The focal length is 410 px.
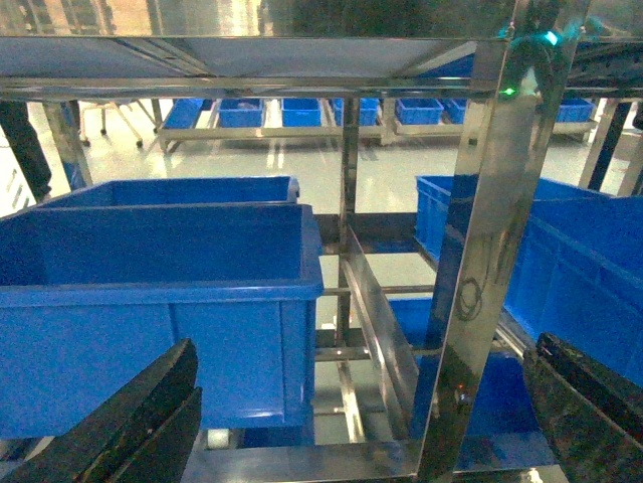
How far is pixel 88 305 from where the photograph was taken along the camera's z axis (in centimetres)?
37.5

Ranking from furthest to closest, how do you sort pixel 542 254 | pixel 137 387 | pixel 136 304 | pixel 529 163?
pixel 542 254, pixel 136 304, pixel 529 163, pixel 137 387

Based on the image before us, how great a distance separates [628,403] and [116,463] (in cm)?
9.5

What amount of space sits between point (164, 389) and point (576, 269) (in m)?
0.499

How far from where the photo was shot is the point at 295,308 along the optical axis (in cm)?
38.5

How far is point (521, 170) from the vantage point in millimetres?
238

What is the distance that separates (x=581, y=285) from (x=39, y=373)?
58.7 centimetres

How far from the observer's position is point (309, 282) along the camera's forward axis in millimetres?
369

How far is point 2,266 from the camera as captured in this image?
58.2 centimetres

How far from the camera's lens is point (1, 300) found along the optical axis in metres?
0.356

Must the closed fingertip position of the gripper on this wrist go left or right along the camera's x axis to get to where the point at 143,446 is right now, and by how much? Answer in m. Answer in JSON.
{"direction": "left", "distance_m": 0.045}

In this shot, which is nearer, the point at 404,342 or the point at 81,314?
the point at 81,314

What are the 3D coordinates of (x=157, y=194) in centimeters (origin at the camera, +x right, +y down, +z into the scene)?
(-41.0, -13.5, 95.5)

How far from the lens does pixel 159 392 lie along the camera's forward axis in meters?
0.083

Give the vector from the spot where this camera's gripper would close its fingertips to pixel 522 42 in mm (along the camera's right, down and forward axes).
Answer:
(88, -128, 104)

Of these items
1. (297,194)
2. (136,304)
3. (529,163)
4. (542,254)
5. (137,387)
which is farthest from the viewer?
(297,194)

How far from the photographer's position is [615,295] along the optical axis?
1.343 feet

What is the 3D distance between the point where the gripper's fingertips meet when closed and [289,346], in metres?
0.315

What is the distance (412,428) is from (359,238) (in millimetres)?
704

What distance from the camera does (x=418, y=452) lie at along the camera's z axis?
1.326ft

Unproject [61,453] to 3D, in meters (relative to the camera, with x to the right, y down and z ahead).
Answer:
(-0.045, 0.033, 0.067)

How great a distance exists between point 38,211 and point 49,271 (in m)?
0.099

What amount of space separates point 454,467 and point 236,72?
0.463m

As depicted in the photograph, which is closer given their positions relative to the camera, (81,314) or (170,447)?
(170,447)

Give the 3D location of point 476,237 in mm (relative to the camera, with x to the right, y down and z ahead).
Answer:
(94, -9, 264)

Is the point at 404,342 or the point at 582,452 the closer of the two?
the point at 582,452

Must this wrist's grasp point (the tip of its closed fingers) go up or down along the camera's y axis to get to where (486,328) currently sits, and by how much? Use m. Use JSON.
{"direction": "down", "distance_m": 0.034}
